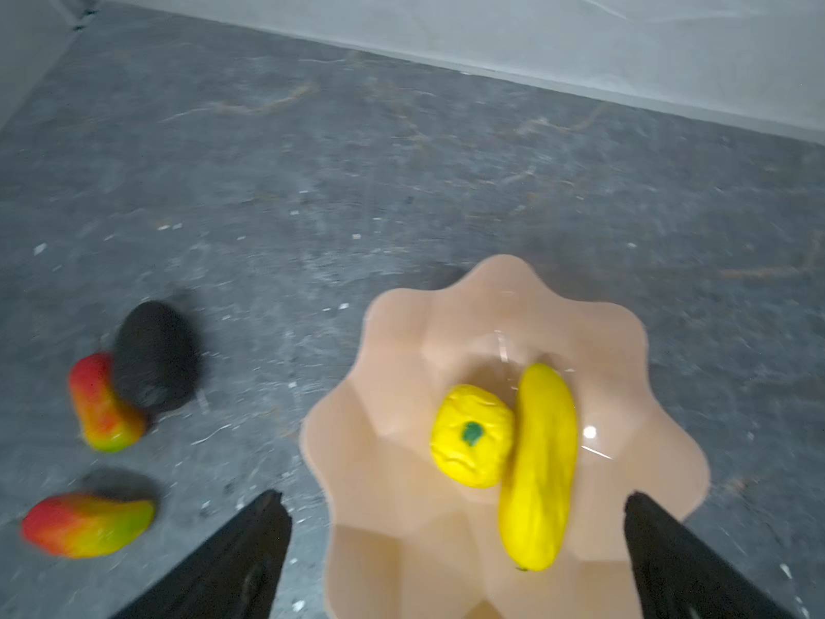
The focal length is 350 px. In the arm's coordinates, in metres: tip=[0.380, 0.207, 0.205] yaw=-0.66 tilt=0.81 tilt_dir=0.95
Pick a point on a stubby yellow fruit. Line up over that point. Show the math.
Stubby yellow fruit: at (475, 420)
Spot straight below the gripper: (466, 468)
Offset right in the image ≈ 0.006 m
Offset up in the image ≈ 0.028 m
Image right, in the arm's axes = (cos(yaw), sin(yaw)) = (cos(-0.66), sin(-0.66)) = (0.790, -0.613)
Image up, in the arm's axes = (-sin(yaw), cos(yaw)) = (0.613, 0.790)
Move = offset right × image right + offset up × image up = 0.006 × (0.790, -0.613) + 0.028 × (0.613, 0.790) = (0.022, 0.018) m
New position = tip + move = (0.380, 0.207) + (0.022, 0.018) = (0.402, 0.225) m
Distance to move = √(0.022² + 0.018²) = 0.028 m
Lined up to begin with (within 0.02 m)? 0.028 ≥ 0.02, so no
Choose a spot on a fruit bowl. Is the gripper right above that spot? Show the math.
Fruit bowl: at (417, 557)
Spot straight below the gripper: (466, 468)
Offset right in the image ≈ -0.036 m
Offset up in the image ≈ -0.057 m
Image right, in the arm's axes = (cos(yaw), sin(yaw)) = (cos(-0.66), sin(-0.66)) = (0.790, -0.613)
Image up, in the arm's axes = (-sin(yaw), cos(yaw)) = (0.613, 0.790)
Move = offset right × image right + offset up × image up = -0.036 × (0.790, -0.613) + (-0.057) × (0.613, 0.790) = (-0.063, -0.023) m
New position = tip + move = (0.380, 0.207) + (-0.063, -0.023) = (0.317, 0.184) m
Distance to move = √((-0.063)² + (-0.023)²) = 0.067 m
Lined up (within 0.02 m)? 0.067 ≥ 0.02, so no
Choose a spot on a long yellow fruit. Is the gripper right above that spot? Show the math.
Long yellow fruit: at (534, 504)
Spot straight below the gripper: (466, 468)
Offset right in the image ≈ 0.043 m
Offset up in the image ≈ -0.020 m
Image right, in the arm's axes = (cos(yaw), sin(yaw)) = (cos(-0.66), sin(-0.66)) = (0.790, -0.613)
Image up, in the arm's axes = (-sin(yaw), cos(yaw)) = (0.613, 0.790)
Move = offset right × image right + offset up × image up = 0.043 × (0.790, -0.613) + (-0.020) × (0.613, 0.790) = (0.022, -0.042) m
New position = tip + move = (0.380, 0.207) + (0.022, -0.042) = (0.402, 0.165) m
Distance to move = √(0.022² + (-0.042)²) = 0.047 m
Lined up (within 0.02 m)? 0.047 ≥ 0.02, so no
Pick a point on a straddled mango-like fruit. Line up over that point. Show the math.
Straddled mango-like fruit: at (73, 525)
Spot straight below the gripper: (466, 468)
Offset right in the image ≈ -0.284 m
Offset up in the image ≈ -0.037 m
Image right, in the arm's axes = (cos(yaw), sin(yaw)) = (cos(-0.66), sin(-0.66)) = (0.790, -0.613)
Image up, in the arm's axes = (-sin(yaw), cos(yaw)) = (0.613, 0.790)
Move = offset right × image right + offset up × image up = -0.284 × (0.790, -0.613) + (-0.037) × (0.613, 0.790) = (-0.247, 0.145) m
New position = tip + move = (0.380, 0.207) + (-0.247, 0.145) = (0.133, 0.352) m
Distance to move = √((-0.247)² + 0.145²) = 0.286 m
Lined up to begin with (within 0.02 m)? 0.286 ≥ 0.02, so no
